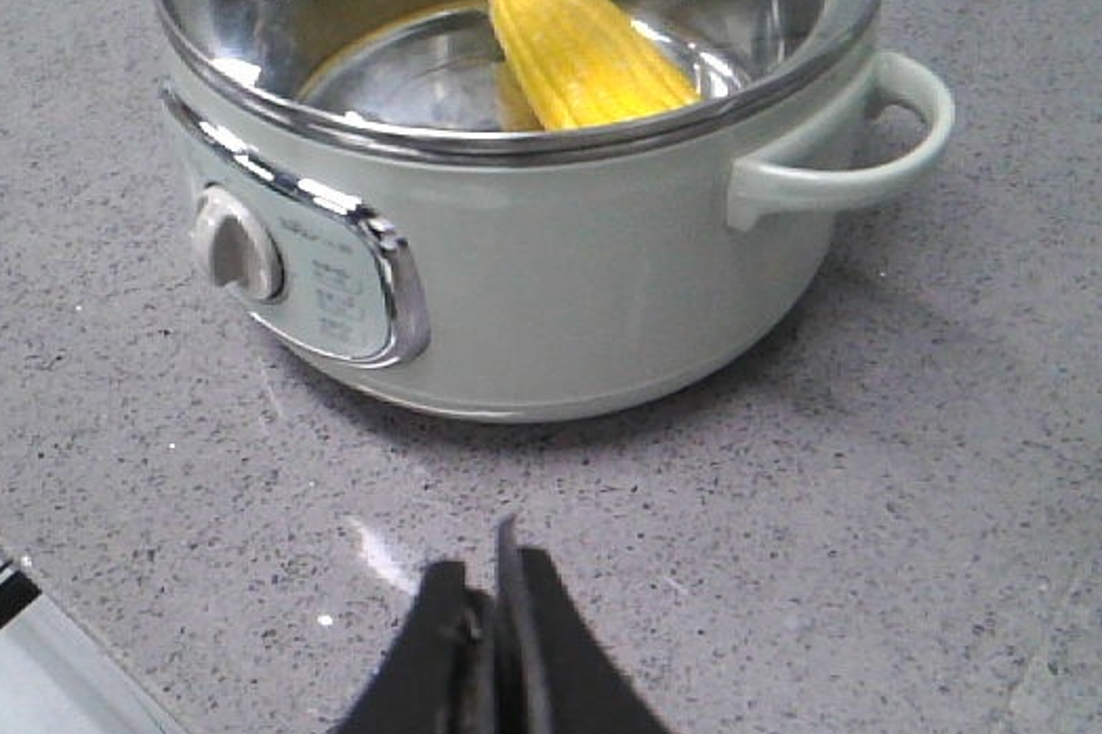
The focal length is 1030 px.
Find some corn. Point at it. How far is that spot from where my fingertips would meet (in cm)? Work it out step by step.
Where the fingertips would meet: pixel (497, 636), depth ≈ 11.7 cm
Corn: pixel (587, 72), depth ≈ 36.3 cm
Ahead = object depth - fingertip depth = 36.3 - 11.7 = 24.6 cm
Right of the fingertips ≈ 3.8 cm
Down from the fingertips ≈ -13.0 cm
Total distance = √(ahead² + right² + down²) = √(24.6² + 3.8² + (-13.0)²) = 28.1 cm
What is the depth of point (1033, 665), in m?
0.313
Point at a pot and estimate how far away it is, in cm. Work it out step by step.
Location: (465, 261)
Edge pixels: (177, 147), (943, 147)
Size in pixels = 943 - 177 = 766 px
Actual size ≈ 22.6 cm
Depth = focal length × actual size / size in pixels = 1030 × 22.6 / 766 = 30.4 cm
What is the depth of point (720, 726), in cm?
30.7
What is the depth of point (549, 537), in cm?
35.0
